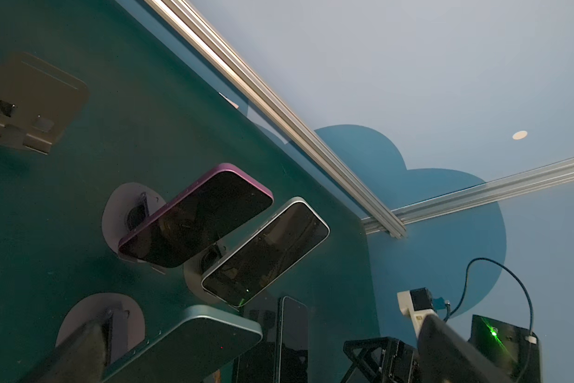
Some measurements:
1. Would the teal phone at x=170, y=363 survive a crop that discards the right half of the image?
yes
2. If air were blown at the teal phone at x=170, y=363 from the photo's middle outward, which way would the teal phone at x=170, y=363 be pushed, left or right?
left
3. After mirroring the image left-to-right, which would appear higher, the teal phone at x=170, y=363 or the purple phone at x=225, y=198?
the purple phone
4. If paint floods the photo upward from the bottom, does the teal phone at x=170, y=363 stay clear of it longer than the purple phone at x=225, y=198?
no
